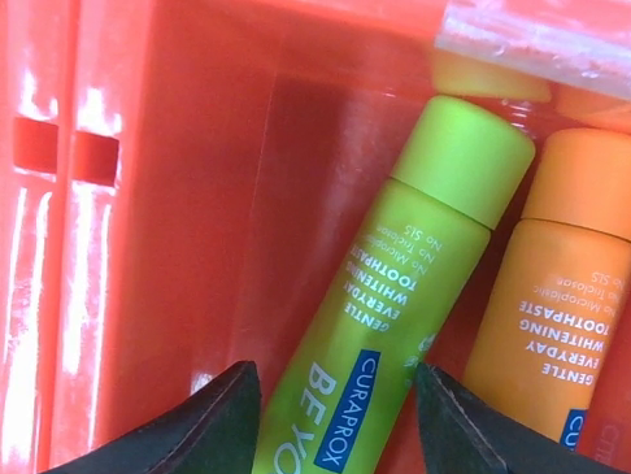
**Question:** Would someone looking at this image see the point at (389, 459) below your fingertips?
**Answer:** Yes.

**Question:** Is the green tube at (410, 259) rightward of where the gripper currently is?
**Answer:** Yes.

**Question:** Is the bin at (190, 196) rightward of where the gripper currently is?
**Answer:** No.

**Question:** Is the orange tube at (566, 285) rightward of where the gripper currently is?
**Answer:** Yes.

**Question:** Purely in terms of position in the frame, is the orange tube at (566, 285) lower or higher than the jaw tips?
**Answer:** Higher.

